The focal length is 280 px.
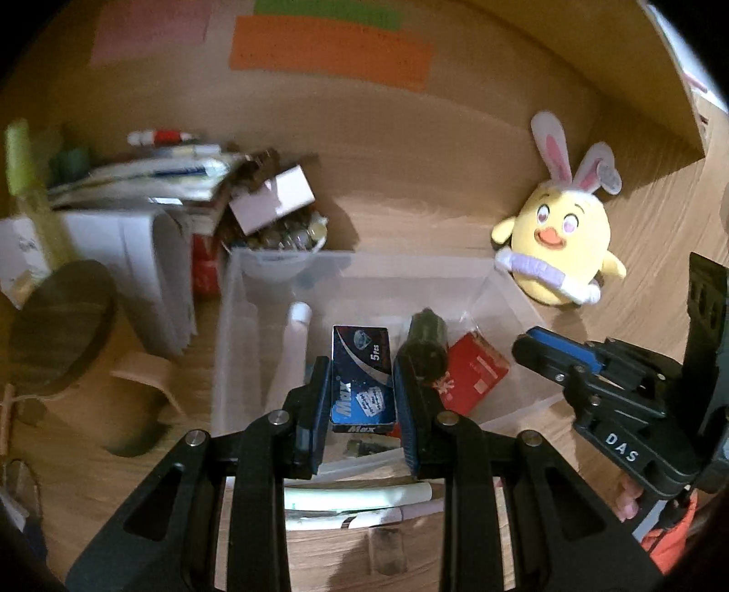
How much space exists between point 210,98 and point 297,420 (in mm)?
293

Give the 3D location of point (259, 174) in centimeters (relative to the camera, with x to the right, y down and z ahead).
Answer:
(-8.5, -9.7, 20.0)

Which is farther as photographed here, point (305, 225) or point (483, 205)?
point (483, 205)

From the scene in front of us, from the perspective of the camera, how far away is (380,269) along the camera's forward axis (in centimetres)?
24.2

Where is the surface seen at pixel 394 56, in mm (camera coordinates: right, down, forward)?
(31, -247, 211)

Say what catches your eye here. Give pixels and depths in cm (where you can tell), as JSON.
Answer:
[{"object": "glossy blue carton", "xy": [361, 378], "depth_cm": 11.6}, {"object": "clear plastic bin", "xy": [364, 269]}]

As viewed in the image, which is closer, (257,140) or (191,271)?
(191,271)

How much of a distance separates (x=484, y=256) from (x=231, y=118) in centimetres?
40.5

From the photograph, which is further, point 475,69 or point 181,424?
point 475,69

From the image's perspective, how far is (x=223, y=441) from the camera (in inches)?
2.68

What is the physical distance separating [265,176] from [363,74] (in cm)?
15.1

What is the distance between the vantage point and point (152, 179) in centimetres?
14.5

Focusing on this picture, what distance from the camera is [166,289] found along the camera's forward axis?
16.0 cm

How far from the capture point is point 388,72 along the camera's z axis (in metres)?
0.224

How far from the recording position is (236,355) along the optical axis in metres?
0.160

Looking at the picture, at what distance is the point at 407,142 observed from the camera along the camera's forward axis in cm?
28.9

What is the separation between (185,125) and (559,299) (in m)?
0.502

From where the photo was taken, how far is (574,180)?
299 mm
